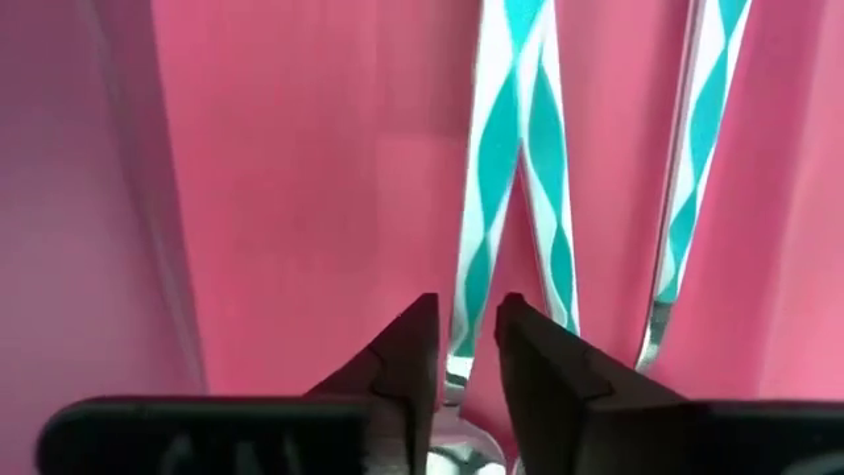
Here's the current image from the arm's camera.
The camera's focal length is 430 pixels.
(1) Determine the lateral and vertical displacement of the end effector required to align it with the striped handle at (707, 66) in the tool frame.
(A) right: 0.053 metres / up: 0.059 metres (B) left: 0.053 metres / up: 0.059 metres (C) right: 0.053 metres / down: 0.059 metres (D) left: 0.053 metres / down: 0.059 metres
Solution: (A)
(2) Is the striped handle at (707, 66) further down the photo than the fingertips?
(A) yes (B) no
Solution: (B)
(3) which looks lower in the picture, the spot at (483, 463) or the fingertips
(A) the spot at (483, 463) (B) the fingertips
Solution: (A)
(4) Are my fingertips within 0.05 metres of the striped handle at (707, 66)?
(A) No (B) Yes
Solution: (A)
